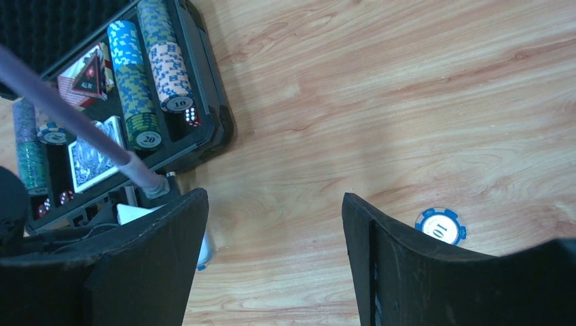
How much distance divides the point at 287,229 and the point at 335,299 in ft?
0.268

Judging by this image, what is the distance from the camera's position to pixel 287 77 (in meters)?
0.328

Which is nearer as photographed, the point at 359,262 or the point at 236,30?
the point at 359,262

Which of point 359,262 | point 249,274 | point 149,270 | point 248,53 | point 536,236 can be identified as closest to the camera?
point 149,270

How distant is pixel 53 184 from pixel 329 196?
0.370m

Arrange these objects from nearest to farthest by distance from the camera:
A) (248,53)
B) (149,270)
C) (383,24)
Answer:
(149,270)
(383,24)
(248,53)

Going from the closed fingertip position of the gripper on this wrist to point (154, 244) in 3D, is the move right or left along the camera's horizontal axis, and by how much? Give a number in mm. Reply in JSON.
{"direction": "left", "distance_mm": 35}

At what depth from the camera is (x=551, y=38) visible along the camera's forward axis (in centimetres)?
23.9

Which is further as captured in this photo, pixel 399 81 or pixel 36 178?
pixel 36 178

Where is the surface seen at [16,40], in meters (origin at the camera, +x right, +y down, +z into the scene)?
(-0.384, -0.173, 0.413)

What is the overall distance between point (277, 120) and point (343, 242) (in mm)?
147

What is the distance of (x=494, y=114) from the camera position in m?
0.247

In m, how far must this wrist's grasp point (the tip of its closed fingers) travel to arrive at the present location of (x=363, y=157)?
0.161

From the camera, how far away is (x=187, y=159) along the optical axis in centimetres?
32.3

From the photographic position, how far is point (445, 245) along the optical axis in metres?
0.079

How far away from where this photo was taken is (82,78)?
36.1 centimetres

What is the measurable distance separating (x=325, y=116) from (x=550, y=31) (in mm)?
199

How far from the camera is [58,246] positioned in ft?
0.632

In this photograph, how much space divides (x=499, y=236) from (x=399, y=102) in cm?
14.2

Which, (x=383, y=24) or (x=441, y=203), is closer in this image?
(x=441, y=203)

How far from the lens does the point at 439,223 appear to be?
252 mm

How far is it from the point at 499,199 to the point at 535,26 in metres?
0.149

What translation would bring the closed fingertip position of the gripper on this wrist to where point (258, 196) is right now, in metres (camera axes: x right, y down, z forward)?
(-0.024, 0.021, 0.176)

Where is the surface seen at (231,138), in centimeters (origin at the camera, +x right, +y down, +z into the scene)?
(-6.3, -2.7, 34.7)

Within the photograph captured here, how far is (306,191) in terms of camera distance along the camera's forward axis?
30.4 centimetres

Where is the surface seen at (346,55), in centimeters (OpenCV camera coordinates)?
(6.5, -11.1, 30.5)

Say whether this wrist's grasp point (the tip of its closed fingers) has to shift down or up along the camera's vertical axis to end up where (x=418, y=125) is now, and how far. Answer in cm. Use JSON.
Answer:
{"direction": "up", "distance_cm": 5.1}
